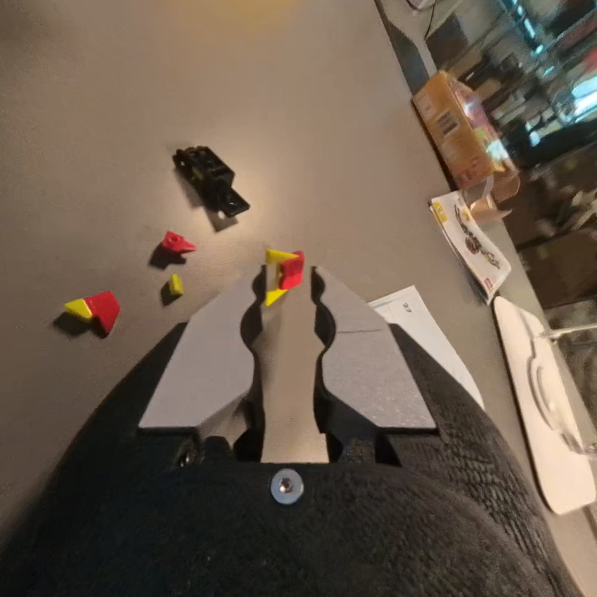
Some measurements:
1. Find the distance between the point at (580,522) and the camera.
approximately 31.1 centimetres
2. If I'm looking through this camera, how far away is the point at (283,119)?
approximately 21.9 centimetres
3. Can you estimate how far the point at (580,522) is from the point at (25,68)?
approximately 57.6 centimetres
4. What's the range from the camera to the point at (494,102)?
approximately 355.4 centimetres
